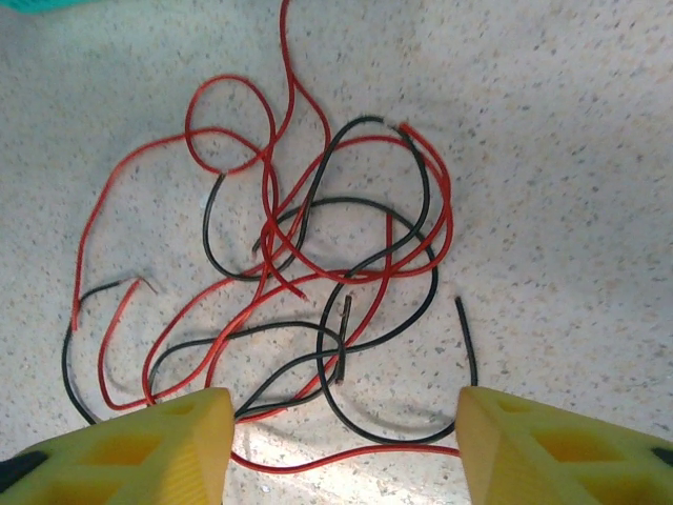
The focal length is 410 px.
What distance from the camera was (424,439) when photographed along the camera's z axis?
201 millimetres

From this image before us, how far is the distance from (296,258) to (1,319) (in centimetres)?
25.0

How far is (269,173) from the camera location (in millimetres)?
246

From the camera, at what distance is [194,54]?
28.1 cm

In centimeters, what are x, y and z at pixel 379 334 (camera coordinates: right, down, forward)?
(2.2, 4.1, 21.7)

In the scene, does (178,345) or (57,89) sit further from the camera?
(57,89)

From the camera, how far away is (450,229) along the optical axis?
0.643ft

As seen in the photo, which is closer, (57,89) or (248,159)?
(248,159)

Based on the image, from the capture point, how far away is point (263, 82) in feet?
0.852

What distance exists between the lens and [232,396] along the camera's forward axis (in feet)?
0.789

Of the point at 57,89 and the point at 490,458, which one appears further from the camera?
the point at 57,89

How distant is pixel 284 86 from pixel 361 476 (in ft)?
0.745

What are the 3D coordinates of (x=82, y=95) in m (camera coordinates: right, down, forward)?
(-0.196, -0.124, 0.312)

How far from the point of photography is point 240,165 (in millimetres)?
258

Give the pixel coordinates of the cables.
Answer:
(315, 253)

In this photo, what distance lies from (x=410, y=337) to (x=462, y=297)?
0.033 metres

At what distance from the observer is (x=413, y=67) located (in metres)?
0.228

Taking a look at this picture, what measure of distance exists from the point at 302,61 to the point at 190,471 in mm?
241
